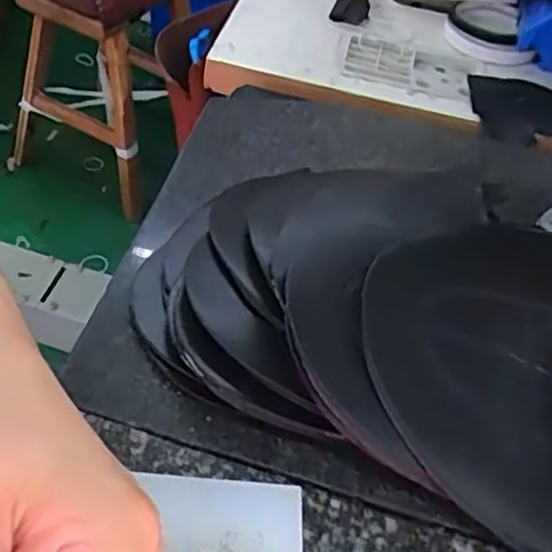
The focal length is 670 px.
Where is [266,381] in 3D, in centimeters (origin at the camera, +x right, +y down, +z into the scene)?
(-0.6, 5.8, 37.8)

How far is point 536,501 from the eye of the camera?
1.245ft

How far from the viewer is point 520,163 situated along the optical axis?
0.578 metres

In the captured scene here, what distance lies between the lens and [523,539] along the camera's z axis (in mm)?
368

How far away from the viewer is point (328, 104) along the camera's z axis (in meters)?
0.629

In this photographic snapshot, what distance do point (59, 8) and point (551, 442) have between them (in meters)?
1.161

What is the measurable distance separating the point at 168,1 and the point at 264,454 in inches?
48.02

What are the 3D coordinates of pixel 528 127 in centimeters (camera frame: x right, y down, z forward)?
(23.6, -14.0, 64.4)

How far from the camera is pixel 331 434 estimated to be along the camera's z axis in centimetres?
37.5

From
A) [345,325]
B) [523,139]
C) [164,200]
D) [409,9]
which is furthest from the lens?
[409,9]

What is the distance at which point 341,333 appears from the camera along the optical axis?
36.7 centimetres

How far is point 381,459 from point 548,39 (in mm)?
475

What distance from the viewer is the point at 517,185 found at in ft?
1.718

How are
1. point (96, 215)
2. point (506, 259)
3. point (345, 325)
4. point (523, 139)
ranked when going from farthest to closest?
1. point (96, 215)
2. point (523, 139)
3. point (506, 259)
4. point (345, 325)

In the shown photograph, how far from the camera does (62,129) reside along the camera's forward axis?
164.5 cm

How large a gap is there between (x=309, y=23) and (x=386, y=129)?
248mm

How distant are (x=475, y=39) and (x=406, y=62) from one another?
8.7 cm

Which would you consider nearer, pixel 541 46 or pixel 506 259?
pixel 506 259

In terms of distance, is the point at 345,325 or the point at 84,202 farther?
the point at 84,202

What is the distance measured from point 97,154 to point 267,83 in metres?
1.056

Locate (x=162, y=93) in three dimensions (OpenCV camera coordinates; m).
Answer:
(-0.283, -0.452, 1.628)

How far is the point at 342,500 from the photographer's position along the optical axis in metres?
0.368

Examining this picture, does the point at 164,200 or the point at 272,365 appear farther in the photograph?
the point at 164,200
